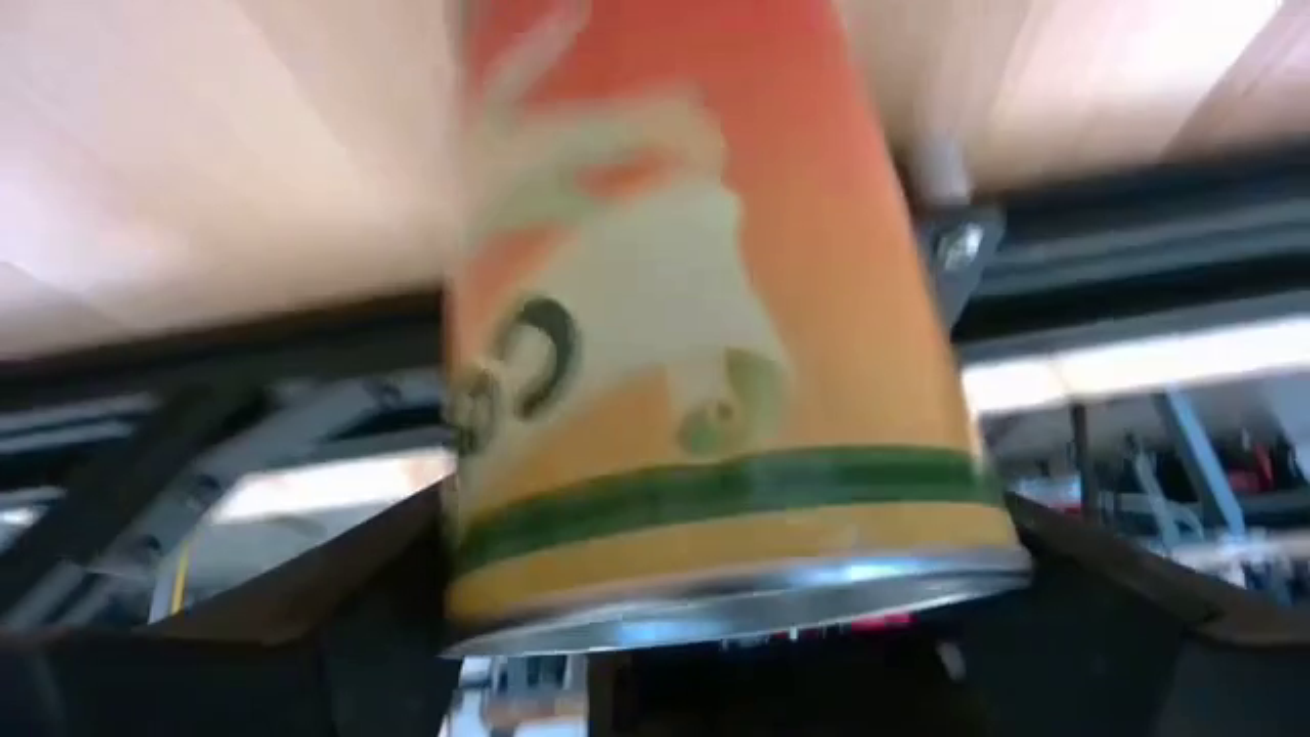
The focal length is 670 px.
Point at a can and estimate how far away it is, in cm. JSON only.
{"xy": [729, 488], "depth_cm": 6.0}
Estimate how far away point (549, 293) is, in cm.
7.1
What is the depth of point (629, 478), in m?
0.06
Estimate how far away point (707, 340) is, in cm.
6.6
